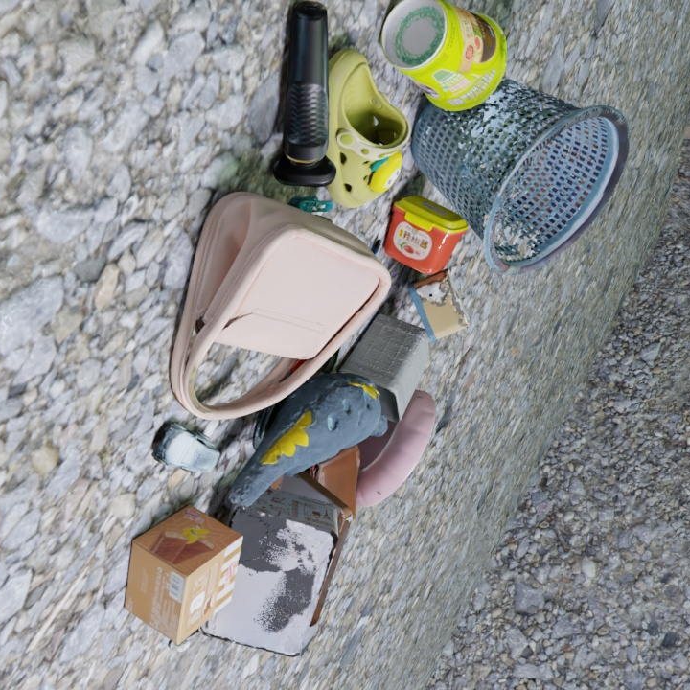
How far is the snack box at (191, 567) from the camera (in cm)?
93.5
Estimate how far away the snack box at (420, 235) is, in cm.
115.2
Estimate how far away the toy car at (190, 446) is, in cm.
89.3
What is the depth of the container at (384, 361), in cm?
122.2
